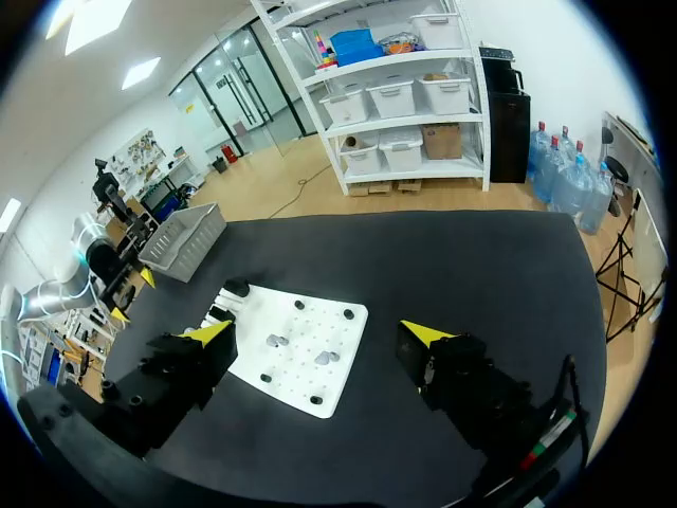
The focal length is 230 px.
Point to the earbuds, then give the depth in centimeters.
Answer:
[277, 341], 27.5 centimeters

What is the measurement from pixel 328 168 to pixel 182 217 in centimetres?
186.5

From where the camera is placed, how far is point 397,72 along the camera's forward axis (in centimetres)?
125.9

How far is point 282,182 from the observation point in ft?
8.213

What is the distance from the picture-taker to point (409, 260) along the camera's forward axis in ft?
1.034

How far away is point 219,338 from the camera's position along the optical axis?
0.084 metres

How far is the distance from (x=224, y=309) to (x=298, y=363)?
0.644 feet

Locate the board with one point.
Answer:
(308, 397)

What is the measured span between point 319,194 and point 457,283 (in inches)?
73.63

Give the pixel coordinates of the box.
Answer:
(185, 238)

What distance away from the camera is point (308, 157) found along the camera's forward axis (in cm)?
274.7

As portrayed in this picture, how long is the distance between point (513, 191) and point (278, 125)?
353.8 cm

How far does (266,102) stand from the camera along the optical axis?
10.084 feet

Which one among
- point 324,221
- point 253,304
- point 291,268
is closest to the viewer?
point 253,304

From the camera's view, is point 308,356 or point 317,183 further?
point 317,183

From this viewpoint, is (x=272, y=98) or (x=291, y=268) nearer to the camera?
(x=291, y=268)

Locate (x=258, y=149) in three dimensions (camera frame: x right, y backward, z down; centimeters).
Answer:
(-129.5, -395.7, -190.2)

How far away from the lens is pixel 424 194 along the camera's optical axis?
4.997 feet

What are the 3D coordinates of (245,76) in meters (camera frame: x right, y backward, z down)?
(-1.077, -2.256, -2.325)

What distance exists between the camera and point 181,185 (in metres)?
3.732
